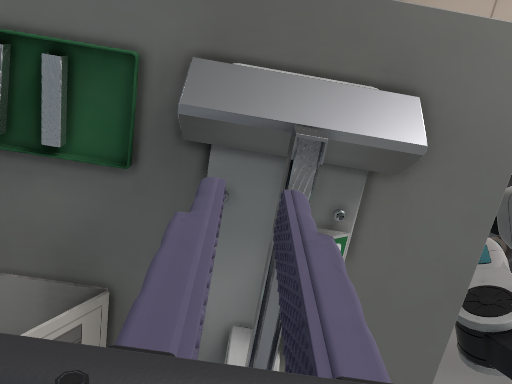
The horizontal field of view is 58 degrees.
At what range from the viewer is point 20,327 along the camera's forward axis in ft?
1.222

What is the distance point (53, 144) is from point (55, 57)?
58mm

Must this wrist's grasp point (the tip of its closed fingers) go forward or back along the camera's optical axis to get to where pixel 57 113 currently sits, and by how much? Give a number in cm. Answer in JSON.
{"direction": "forward", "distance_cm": 9.6}

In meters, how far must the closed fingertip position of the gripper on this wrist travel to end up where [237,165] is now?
0.111

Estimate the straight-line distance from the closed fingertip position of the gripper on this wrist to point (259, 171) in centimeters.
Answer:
11.1

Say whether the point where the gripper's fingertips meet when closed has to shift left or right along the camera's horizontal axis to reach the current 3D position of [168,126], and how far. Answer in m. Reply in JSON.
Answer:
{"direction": "left", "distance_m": 0.058}

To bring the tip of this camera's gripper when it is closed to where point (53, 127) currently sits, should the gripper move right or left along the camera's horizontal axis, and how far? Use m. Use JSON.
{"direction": "left", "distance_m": 0.133}

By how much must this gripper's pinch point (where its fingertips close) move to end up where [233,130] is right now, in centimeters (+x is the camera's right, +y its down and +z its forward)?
(-1.1, -4.5, 7.2)

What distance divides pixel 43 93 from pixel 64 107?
0.051ft

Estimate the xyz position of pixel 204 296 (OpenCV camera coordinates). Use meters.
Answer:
(-0.013, 0.026, 0.115)

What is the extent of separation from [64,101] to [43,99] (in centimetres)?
1.3

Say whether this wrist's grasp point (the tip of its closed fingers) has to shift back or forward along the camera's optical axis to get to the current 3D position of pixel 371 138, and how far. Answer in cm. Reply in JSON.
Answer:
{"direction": "forward", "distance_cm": 6.4}

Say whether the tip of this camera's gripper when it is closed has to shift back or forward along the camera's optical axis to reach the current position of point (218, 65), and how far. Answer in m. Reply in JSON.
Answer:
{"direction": "forward", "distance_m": 0.081}

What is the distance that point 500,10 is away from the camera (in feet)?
3.337

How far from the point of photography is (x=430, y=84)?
30.8cm

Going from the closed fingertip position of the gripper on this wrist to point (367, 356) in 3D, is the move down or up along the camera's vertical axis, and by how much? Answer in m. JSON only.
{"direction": "down", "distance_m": 0.029}

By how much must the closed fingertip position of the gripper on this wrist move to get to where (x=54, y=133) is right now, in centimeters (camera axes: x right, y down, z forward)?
(-13.3, -4.7, 10.1)

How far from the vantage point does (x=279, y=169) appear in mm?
316

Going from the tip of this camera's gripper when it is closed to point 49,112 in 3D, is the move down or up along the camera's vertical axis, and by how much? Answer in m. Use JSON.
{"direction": "up", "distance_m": 0.060}

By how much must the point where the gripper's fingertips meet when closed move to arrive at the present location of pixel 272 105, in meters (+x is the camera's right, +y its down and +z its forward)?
(0.012, -0.059, 0.067)
